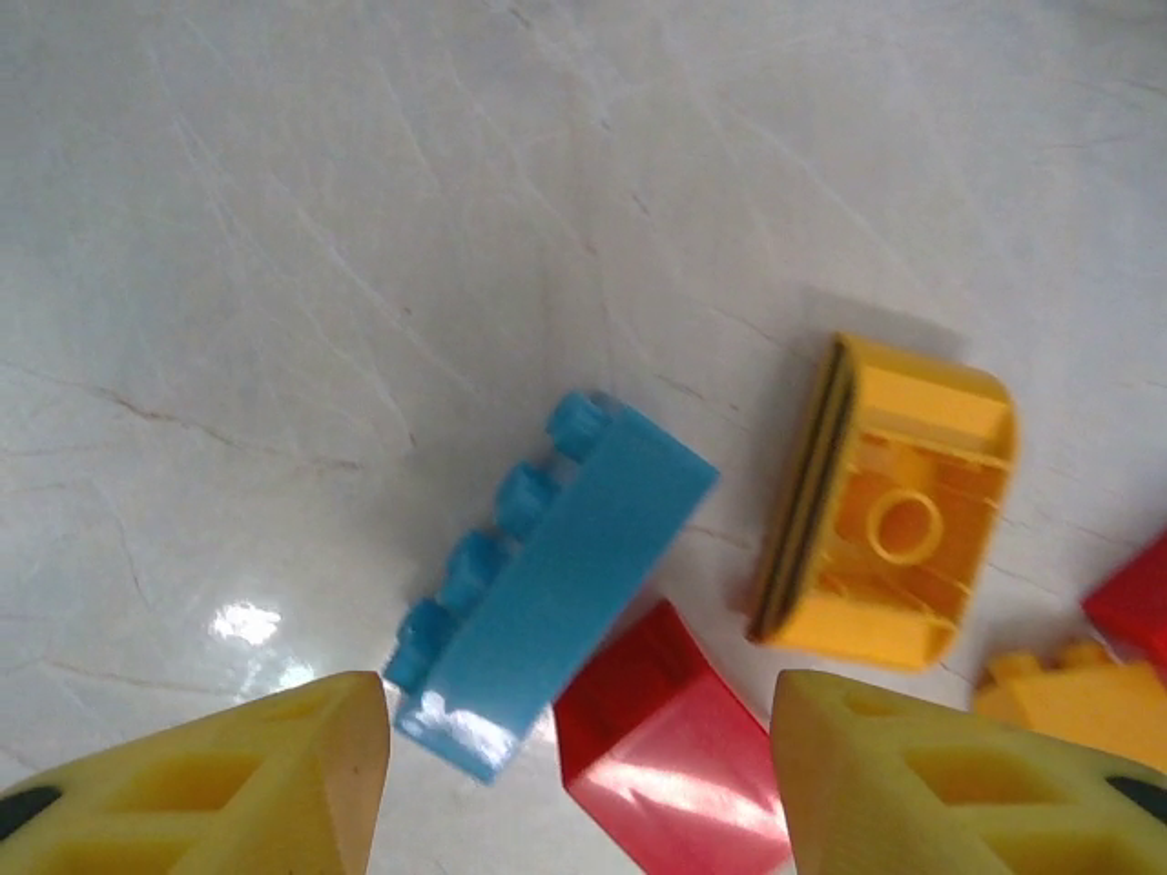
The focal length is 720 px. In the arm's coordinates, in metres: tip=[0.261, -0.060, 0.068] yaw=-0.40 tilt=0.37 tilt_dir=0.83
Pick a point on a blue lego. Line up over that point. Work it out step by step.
Blue lego: at (549, 584)
Spot straight below the gripper: (559, 644)
Gap right in the picture ≈ -0.001 m
Gap up in the picture ≈ 0.010 m
Picture right, in the arm's axes = (cos(yaw), sin(yaw)) = (cos(-0.40), sin(-0.40)) = (0.921, -0.389)
Picture up, in the arm's axes = (-sin(yaw), cos(yaw)) = (0.389, 0.921)
Move = gap right * picture right + gap up * picture up = -0.001 * (0.921, -0.389) + 0.010 * (0.389, 0.921) = (0.003, 0.010) m
New position = tip + move = (0.261, -0.060) + (0.003, 0.010) = (0.264, -0.050) m
Length of the move = sqrt(0.003^2 + 0.010^2) = 0.010 m
Lined up to begin with (within 0.02 m)? 0.010 < 0.02, so yes
